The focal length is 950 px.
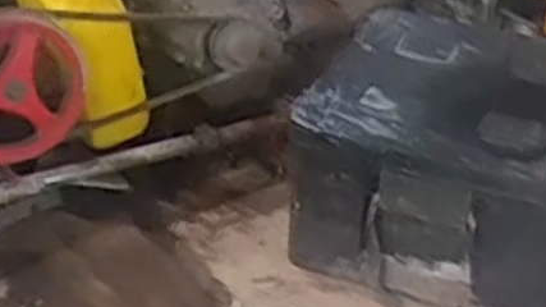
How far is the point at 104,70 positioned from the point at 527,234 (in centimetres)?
57.4

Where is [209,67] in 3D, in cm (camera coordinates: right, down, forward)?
(-9.1, -12.3, 135.3)

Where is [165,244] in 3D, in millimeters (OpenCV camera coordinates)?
(-147, 125, 1301)

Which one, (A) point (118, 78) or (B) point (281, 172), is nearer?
(A) point (118, 78)

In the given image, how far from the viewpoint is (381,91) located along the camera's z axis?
48.02 inches

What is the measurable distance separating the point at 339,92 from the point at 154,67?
281 millimetres

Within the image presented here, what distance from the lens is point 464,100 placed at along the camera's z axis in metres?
1.208

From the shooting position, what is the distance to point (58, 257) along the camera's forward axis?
4.148 feet

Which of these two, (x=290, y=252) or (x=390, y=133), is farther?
(x=290, y=252)

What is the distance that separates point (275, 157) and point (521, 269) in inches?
16.83

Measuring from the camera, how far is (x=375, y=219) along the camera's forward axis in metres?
1.199

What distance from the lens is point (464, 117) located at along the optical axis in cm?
117.0

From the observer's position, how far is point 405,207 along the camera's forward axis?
1170 mm

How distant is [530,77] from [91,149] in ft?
1.985

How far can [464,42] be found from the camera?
133.6 cm

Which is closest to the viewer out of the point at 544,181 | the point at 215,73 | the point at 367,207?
the point at 544,181

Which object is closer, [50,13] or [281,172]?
[50,13]

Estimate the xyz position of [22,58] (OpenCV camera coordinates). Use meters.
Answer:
(-0.303, -0.115, 1.158)

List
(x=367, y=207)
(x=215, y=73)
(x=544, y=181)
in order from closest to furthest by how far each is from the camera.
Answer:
(x=544, y=181) → (x=367, y=207) → (x=215, y=73)

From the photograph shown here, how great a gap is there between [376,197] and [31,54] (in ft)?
1.502

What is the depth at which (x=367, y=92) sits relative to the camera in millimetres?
1212

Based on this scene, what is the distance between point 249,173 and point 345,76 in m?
0.299

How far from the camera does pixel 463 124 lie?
1163 mm
